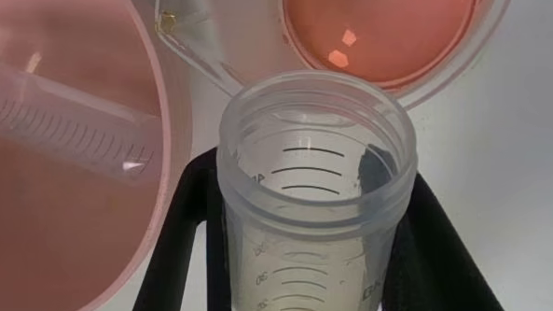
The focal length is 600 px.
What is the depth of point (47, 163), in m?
0.284
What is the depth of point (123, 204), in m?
0.272
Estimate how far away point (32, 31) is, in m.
0.264
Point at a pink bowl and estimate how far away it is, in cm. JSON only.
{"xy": [5, 232], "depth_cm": 26.8}
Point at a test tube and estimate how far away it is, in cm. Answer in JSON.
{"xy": [96, 134], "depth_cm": 23.4}
